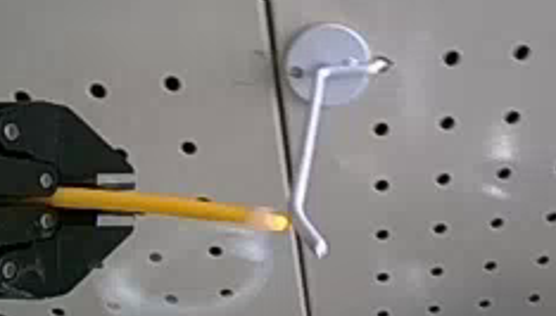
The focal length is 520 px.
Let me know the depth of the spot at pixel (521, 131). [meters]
0.220
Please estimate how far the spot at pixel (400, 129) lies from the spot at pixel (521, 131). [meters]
0.055
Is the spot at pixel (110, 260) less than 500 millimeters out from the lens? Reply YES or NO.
YES.
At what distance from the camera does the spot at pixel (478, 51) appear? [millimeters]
202
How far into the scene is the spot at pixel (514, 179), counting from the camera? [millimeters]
232
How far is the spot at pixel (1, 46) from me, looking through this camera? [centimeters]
20.5
